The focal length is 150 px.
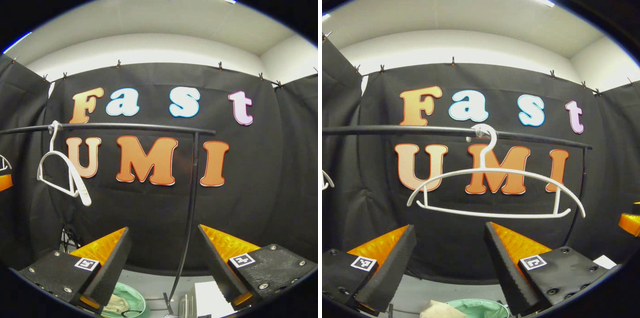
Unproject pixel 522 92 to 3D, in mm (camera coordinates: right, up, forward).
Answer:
(321, 530, 941)

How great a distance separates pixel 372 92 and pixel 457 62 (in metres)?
0.752

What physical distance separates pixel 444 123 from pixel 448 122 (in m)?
0.025

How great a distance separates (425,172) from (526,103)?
2.797 feet

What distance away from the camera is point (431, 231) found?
34.23 inches

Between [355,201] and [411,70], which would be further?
[411,70]

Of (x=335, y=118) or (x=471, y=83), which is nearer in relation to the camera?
(x=335, y=118)

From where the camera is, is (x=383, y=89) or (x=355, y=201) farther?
(x=383, y=89)

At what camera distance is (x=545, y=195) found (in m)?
0.946

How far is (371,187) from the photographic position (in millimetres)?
773

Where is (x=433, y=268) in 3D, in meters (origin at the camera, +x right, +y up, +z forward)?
(-0.329, -1.069, 0.880)

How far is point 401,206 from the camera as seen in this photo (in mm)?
847

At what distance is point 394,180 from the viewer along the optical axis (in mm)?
842

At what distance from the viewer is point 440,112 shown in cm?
88.8

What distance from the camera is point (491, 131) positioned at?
0.255m

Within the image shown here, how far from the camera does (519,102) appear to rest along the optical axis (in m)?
0.930

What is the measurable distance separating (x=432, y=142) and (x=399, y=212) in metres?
0.598

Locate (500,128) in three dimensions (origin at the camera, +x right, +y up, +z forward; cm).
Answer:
(13.0, 21.8, 91.5)

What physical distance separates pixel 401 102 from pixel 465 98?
1.503 ft

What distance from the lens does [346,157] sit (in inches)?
24.99

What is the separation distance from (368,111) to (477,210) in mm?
1143
